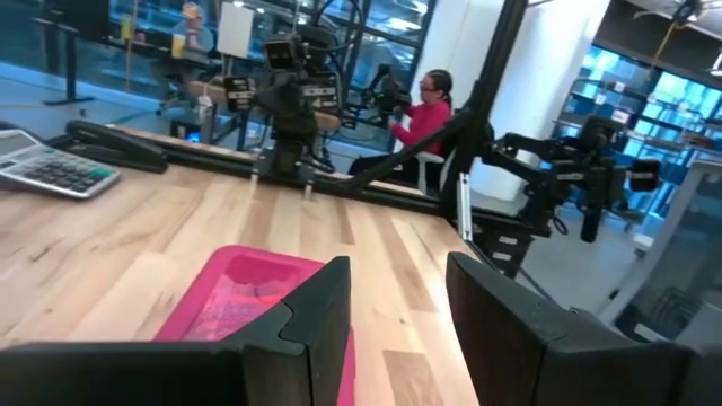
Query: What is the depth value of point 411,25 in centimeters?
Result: 413.0cm
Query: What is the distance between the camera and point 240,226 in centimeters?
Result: 53.3cm
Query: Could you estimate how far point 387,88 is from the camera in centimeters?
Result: 238.5cm
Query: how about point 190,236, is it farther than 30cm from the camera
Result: Yes
